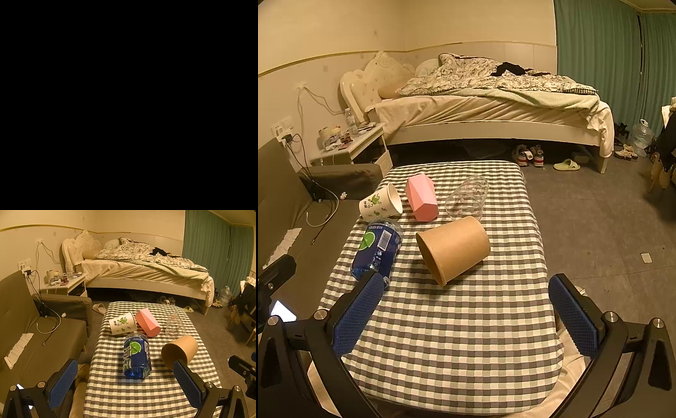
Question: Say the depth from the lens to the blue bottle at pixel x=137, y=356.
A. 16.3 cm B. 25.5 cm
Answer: B

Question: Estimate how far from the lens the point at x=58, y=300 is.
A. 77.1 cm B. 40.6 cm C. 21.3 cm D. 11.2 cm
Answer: A

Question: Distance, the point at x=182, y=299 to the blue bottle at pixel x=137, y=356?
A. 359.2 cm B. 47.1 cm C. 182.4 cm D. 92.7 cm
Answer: C

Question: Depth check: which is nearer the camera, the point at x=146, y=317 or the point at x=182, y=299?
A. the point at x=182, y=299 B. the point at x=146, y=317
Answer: B

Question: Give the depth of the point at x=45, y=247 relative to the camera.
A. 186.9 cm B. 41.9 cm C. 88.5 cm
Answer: C

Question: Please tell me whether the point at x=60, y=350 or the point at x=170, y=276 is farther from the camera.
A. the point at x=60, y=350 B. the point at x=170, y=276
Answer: B

